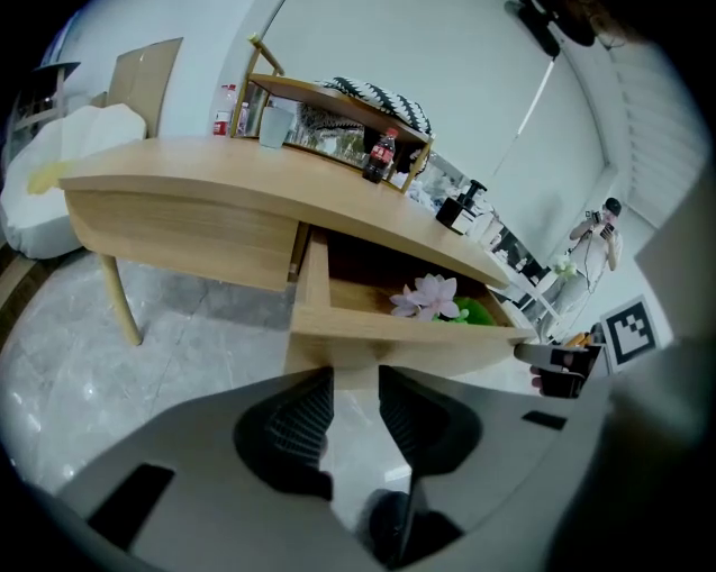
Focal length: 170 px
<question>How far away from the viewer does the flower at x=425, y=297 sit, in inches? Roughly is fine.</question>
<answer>8in</answer>
